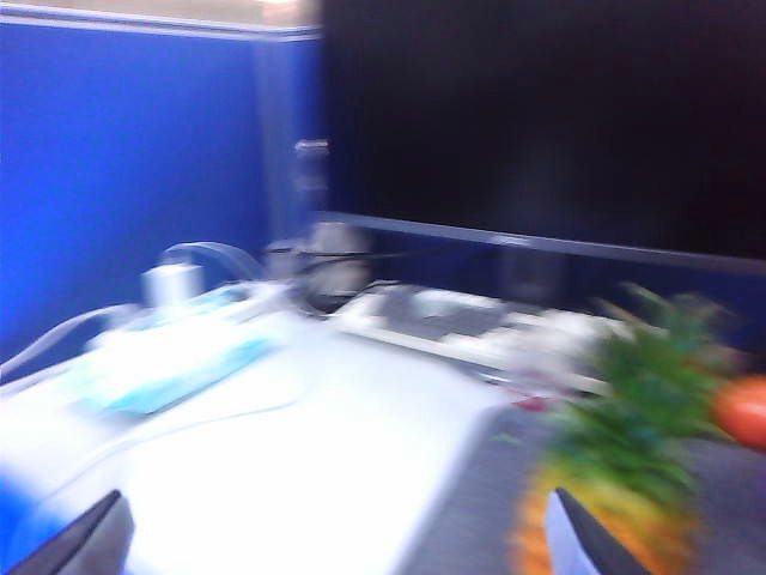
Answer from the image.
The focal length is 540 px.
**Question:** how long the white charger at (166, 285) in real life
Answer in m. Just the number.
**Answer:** 0.107

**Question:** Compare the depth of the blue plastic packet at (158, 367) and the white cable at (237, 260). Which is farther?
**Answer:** white cable

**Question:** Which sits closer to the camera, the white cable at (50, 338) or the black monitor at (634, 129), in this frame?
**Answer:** black monitor

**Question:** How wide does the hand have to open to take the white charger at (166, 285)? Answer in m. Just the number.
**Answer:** 0.068

